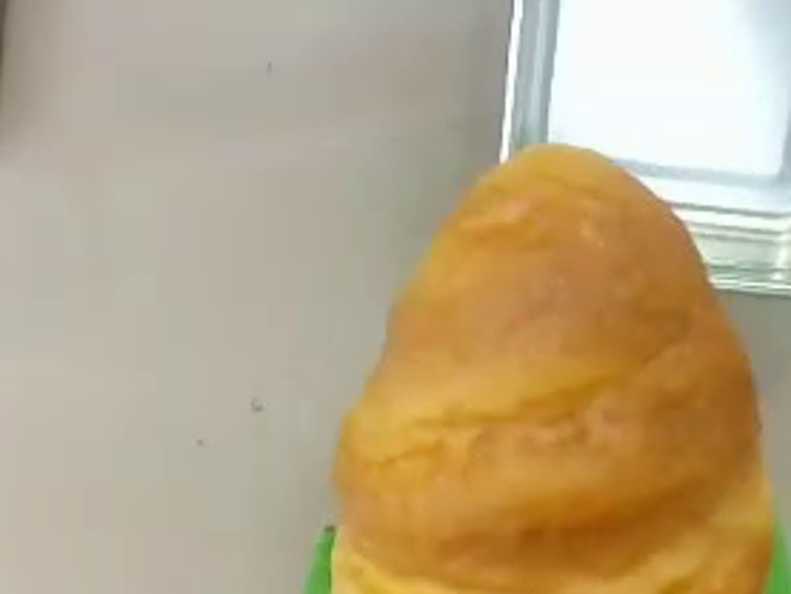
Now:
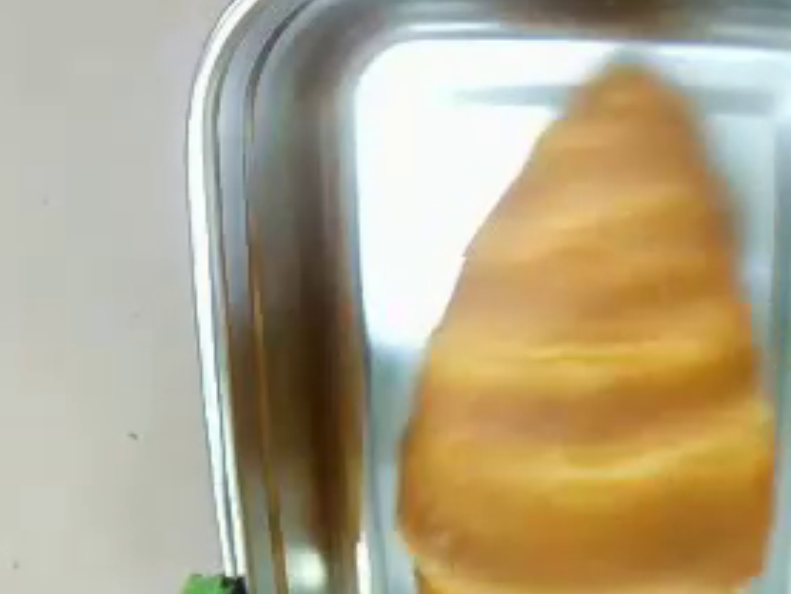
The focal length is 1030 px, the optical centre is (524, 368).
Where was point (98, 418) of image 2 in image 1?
out of view
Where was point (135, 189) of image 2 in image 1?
out of view
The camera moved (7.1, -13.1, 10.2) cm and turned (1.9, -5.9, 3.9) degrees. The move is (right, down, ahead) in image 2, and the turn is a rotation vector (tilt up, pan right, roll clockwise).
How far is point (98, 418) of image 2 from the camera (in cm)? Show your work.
Match in image 1: out of view, so can't triangulate
Estimated depth ≈ 22.0 cm
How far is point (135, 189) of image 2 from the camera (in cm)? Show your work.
Match in image 1: out of view, so can't triangulate
Estimated depth ≈ 20.3 cm
